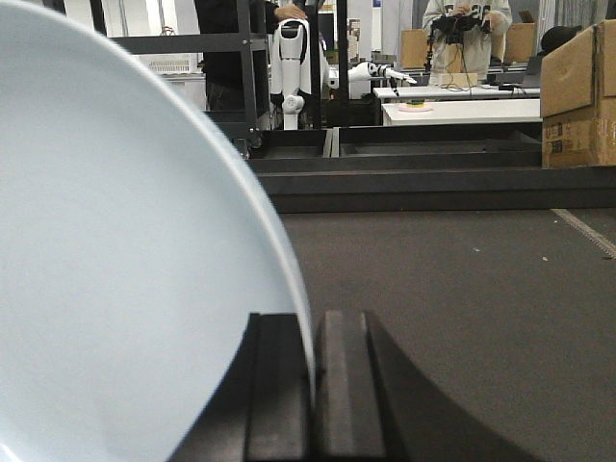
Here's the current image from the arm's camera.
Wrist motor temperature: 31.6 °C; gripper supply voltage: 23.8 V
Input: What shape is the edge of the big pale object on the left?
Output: Its edge is a smooth, rounded curve.
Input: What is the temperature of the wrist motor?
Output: 31.6 °C
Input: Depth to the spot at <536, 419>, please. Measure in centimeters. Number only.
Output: 45.2
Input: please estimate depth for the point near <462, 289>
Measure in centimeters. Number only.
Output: 68.4
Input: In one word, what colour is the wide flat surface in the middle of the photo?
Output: Grey
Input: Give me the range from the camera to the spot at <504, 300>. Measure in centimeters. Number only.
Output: 65.1
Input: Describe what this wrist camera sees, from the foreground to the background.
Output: A large, smooth, pale object fills the left foreground, with dark, blurry gripper parts beside it at the bottom. Beyond them is a wide, dark grey surface with a black frame at its far edge. In the background are people, a white robot arm, a white table and cardboard boxes.
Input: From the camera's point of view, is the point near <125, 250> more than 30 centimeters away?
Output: No.
